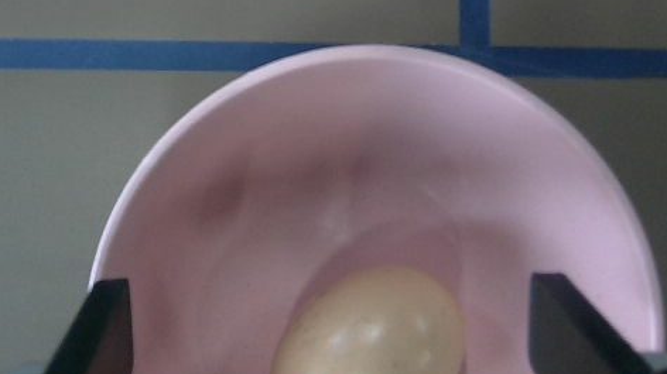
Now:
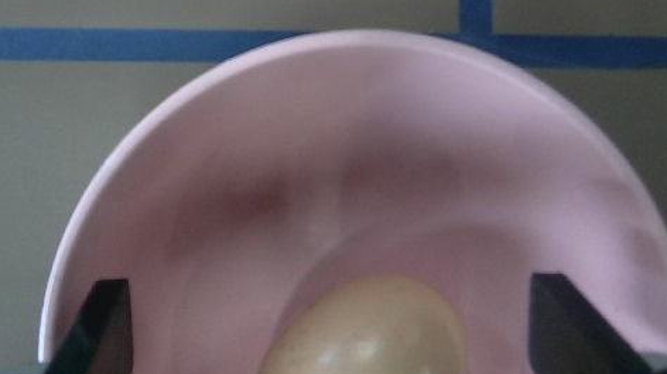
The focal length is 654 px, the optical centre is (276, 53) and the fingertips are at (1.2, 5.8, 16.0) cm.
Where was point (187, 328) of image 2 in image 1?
[210, 314]
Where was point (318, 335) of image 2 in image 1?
[329, 319]
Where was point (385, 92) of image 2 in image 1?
[390, 100]
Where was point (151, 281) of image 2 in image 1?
[180, 272]
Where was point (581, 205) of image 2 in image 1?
[569, 205]
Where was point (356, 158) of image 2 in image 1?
[366, 159]
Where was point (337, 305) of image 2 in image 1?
[346, 292]
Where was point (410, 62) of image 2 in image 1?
[413, 74]
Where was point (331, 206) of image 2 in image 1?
[344, 202]
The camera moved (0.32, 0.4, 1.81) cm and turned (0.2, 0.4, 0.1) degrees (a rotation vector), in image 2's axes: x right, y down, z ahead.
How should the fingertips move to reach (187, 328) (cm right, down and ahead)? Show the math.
In image 1: (210, 314)
Lens distortion: small
Without the rotation = (210, 314) rotated by (-0.2, -0.4, -0.1) degrees = (206, 317)
Disparity in x = 206 - 187 = 19 px
Pixels from centre = 206 - 276 = -70 px
Depth = (focal length × move right - pixels from centre × move ahead) / disparity = (654 × 0.32 - (-70) × 1.81) / 19 = (209.28 - (-126.7)) / 19 = 335.98 / 19 = 17.7 cm
Right of the camera = (x - centre x) × depth / focal length = (187 - 276) × 17.7 / 654 = -2.4 cm
Down from the camera = (y - centre y) × depth / focal length = (328 - 53) × 17.7 / 654 = 7.4 cm
From the fingertips = (right, down, depth) - fingertips = (-2.4, 7.4, 17.7) - (1.2, 5.8, 16.0) = (-3.6, 1.6, 1.7) cm
If I closed now, would that point be between the fingertips? maybe
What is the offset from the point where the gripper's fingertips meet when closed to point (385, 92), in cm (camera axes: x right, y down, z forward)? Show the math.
In image 1: (390, 100)
Lens distortion: small
Without the rotation = (390, 100) rotated by (-0.2, -0.4, -0.1) degrees = (385, 102)
Disparity in y = 102 - 92 = 10 px
Pixels from centre = 102 - 53 = 49 px
Depth = (focal length × move down - pixels from centre × move ahead) / disparity = (654 × 0.4 - 49 × 1.81) / 10 = (261.6 - 88.69) / 10 = 172.91 / 10 = 17.3 cm
Right of the camera = (x - centre x) × depth / focal length = (385 - 276) × 17.3 / 654 = 2.9 cm
Down from the camera = (y - centre y) × depth / focal length = (92 - 53) × 17.3 / 654 = 1.0 cm
From the fingertips = (right, down, depth) - fingertips = (2.9, 1.0, 17.3) - (1.2, 5.8, 16.0) = (1.7, -4.8, 1.3) cm
If I closed now, would that point be between the fingertips? no
